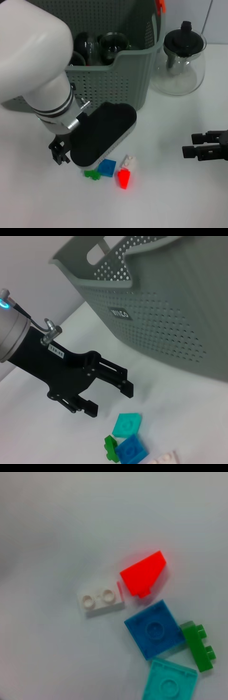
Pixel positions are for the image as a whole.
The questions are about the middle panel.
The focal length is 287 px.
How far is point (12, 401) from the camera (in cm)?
66.4
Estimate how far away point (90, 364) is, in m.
0.350
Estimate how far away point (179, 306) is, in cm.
27.2
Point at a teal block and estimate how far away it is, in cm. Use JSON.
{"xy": [127, 424], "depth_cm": 38.0}
